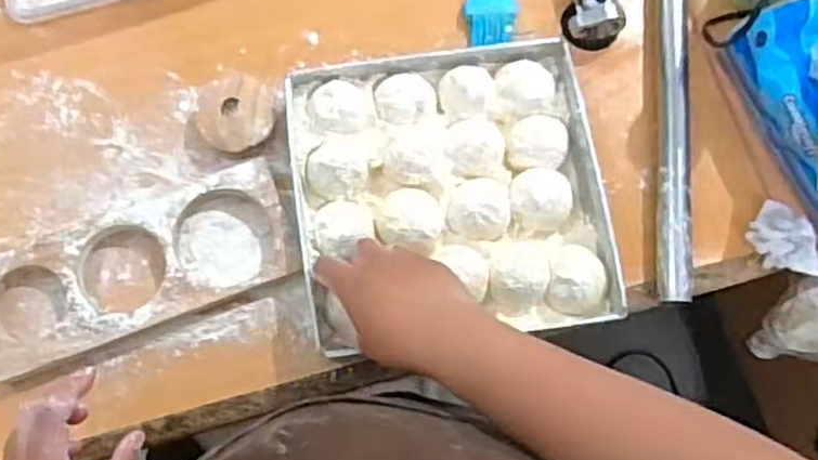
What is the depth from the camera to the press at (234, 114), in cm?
62.5
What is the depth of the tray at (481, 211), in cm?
58.8
